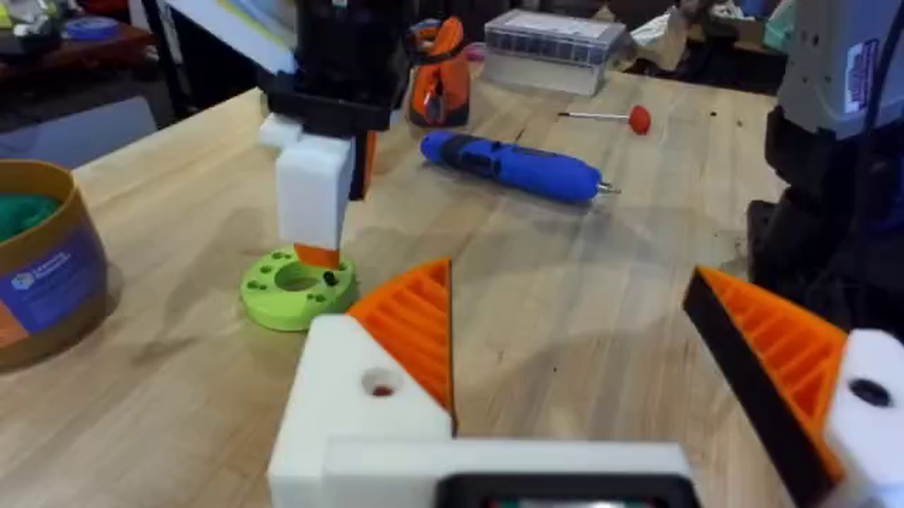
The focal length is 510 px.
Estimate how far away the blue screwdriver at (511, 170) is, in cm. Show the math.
True size ≈ 4.5 cm
Opposite edges: (507, 186), (518, 145)
Apparent size = sqrt((518 - 507)^2 + (186 - 145)^2) = 42 px
Distance from the camera = focal length * true size / apparent size = 510 * 4.5 / 42 = 54.6 cm
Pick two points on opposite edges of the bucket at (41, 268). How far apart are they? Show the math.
True size ≈ 13.9 cm
Opposite edges: (55, 165), (55, 353)
Apparent size = 353 - 165 = 188 px
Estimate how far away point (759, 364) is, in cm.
15.6
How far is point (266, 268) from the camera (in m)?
0.420
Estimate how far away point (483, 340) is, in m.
0.387
